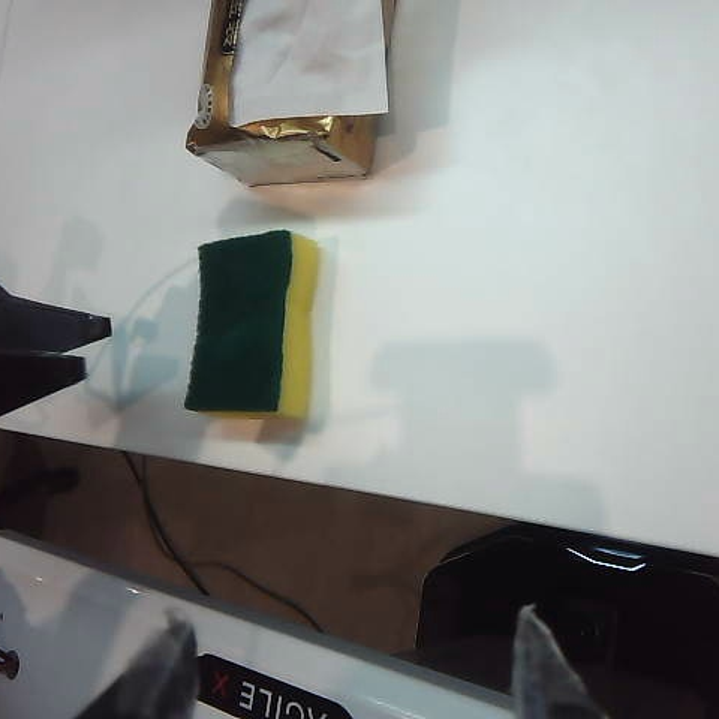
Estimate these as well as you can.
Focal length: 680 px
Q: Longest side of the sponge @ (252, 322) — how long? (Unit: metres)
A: 0.103m
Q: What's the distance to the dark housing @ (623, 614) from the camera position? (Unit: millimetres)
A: 921mm
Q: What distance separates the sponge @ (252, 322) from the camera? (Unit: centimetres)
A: 38.2cm
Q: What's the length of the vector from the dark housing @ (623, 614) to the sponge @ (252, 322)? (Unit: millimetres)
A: 747mm
